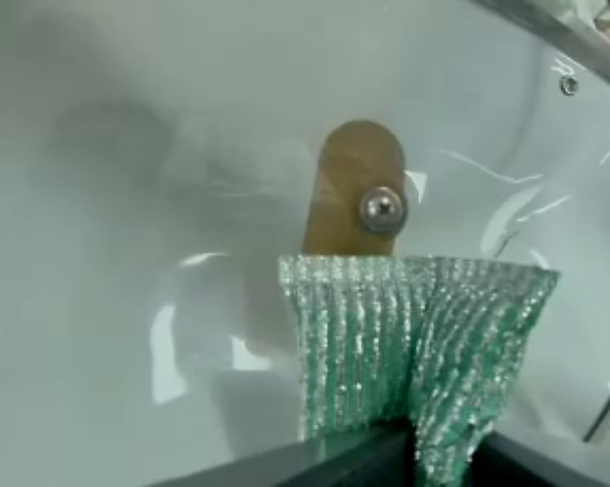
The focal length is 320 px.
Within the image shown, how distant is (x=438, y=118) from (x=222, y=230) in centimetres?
11.7

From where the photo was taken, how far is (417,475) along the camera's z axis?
0.080m

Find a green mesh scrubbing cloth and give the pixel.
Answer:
[411, 356]

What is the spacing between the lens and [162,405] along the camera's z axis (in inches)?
5.89

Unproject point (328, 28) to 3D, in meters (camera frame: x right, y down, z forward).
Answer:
(0.004, -0.083, 0.116)

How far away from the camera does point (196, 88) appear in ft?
0.398

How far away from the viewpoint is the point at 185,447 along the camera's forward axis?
14.8 centimetres

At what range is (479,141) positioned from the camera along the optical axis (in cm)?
16.3

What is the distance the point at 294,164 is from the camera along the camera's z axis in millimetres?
147

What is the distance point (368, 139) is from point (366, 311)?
68mm

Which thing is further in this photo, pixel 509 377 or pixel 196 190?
pixel 196 190

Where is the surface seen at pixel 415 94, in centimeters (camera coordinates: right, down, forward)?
(4.8, -7.2, 14.0)

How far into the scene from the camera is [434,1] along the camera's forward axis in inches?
4.37

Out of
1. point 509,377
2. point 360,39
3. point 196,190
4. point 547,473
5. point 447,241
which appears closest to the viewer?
point 547,473

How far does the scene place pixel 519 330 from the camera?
7.6 cm

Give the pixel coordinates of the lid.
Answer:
(111, 130)

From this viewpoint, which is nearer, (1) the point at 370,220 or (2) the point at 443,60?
(1) the point at 370,220

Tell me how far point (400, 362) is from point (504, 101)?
0.505 ft

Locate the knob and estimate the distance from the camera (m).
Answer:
(358,186), 0.108 m

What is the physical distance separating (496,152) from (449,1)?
9.6 cm
